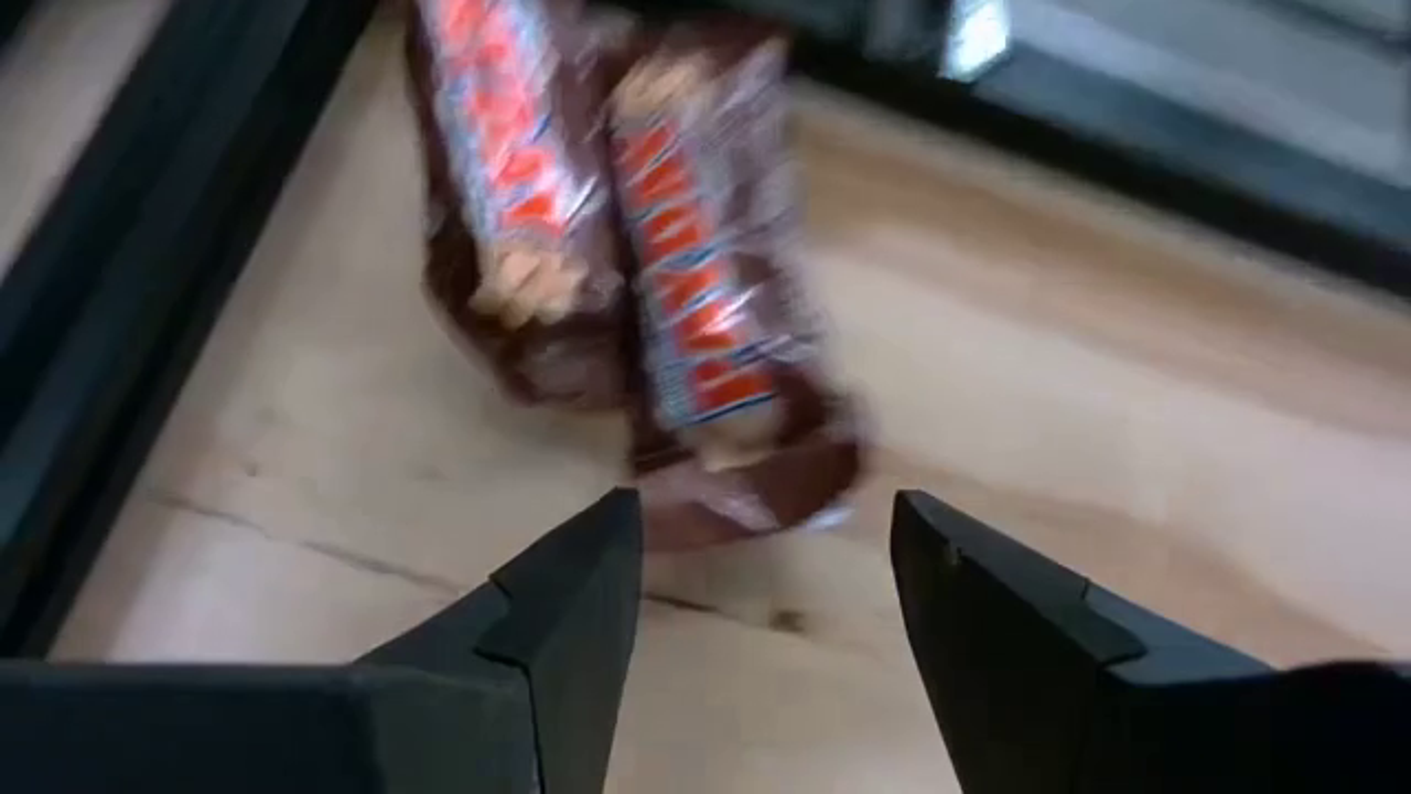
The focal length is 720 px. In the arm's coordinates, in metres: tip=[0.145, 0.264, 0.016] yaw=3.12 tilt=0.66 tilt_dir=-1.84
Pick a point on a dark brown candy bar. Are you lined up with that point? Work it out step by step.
Dark brown candy bar: at (525, 285)
Spot straight below the gripper: (751, 538)
Offset right in the picture ≈ -0.040 m
Offset up in the picture ≈ 0.038 m
Picture right, in the arm's axes = (cos(yaw), sin(yaw)) = (cos(3.12), sin(3.12)) = (-1.000, 0.022)
Picture up, in the arm's axes = (-sin(yaw), cos(yaw)) = (-0.022, -1.000)
Move = offset right × picture right + offset up × picture up = -0.040 × (-1.000, 0.022) + 0.038 × (-0.022, -1.000) = (0.039, -0.039) m
Target = tip + move = (0.145, 0.264) + (0.039, -0.039) = (0.184, 0.225) m
Distance to move = √(0.039² + (-0.039)²) = 0.055 m
Lined up (within 0.02 m)? 0.055 ≥ 0.02, so no
